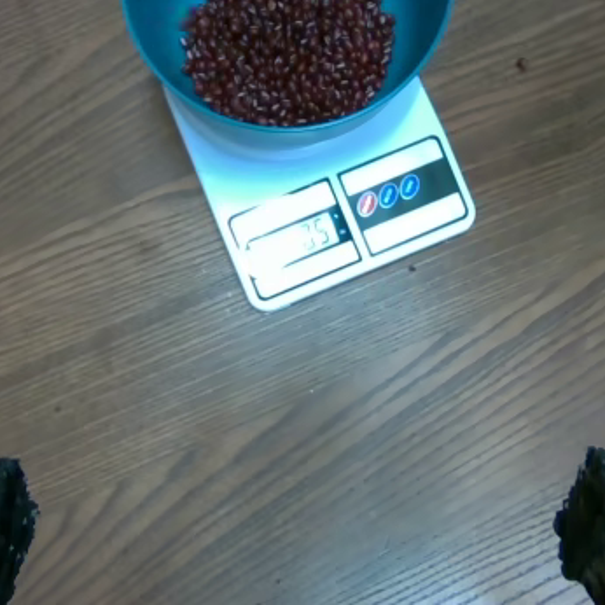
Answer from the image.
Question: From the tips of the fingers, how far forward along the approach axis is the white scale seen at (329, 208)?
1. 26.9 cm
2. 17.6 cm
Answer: 1

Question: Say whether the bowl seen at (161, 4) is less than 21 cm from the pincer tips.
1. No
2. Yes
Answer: 1

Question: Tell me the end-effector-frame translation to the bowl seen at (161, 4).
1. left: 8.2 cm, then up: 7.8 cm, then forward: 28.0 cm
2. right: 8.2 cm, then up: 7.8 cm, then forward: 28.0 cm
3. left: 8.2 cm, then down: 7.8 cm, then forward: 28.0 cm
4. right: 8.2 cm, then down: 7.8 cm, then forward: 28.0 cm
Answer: 1

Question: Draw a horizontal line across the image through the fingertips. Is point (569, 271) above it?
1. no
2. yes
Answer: 2

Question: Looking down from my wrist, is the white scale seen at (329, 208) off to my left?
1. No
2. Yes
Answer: 1

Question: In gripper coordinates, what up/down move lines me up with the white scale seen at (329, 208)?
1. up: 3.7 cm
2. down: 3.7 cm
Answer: 2

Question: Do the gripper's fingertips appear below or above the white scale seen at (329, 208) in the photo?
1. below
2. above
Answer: 1

